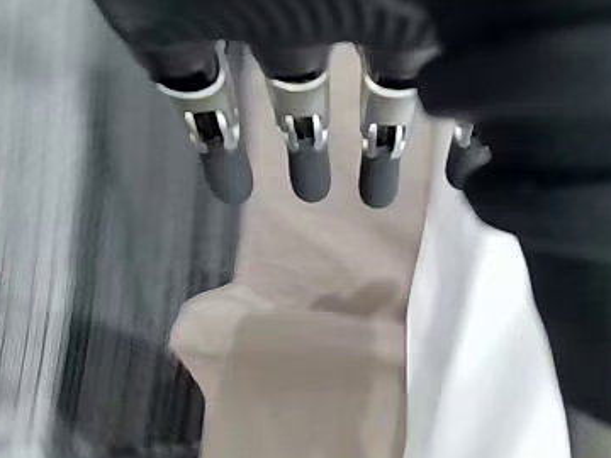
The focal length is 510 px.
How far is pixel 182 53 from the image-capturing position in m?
0.107

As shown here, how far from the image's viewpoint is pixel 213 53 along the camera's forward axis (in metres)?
0.118

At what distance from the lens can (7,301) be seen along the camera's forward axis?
65.6cm

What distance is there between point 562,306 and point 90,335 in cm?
72.5

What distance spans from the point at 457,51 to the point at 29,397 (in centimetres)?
74.6

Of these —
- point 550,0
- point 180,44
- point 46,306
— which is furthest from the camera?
point 46,306

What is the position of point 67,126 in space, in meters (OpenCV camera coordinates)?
(-0.303, -0.131, 0.693)

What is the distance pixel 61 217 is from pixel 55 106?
14.2 cm

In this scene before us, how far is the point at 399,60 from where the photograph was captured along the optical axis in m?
0.115

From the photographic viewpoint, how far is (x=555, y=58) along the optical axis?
51 mm

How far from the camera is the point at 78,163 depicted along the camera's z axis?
700 mm

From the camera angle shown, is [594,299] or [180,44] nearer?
[594,299]

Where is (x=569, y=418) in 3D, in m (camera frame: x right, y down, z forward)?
(0.039, 0.028, 0.072)

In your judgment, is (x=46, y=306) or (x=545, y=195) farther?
(x=46, y=306)

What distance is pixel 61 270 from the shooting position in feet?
2.254

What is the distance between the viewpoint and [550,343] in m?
0.070

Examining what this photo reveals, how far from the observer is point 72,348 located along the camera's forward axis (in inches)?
27.30

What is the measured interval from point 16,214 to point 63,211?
0.169ft

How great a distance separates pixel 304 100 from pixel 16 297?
636 millimetres

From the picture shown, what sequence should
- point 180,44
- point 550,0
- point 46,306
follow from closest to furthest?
point 550,0
point 180,44
point 46,306

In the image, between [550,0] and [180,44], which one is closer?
[550,0]

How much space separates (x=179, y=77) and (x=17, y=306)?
0.640 metres

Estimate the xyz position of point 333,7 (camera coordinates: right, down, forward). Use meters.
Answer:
(0.004, -0.032, 0.077)
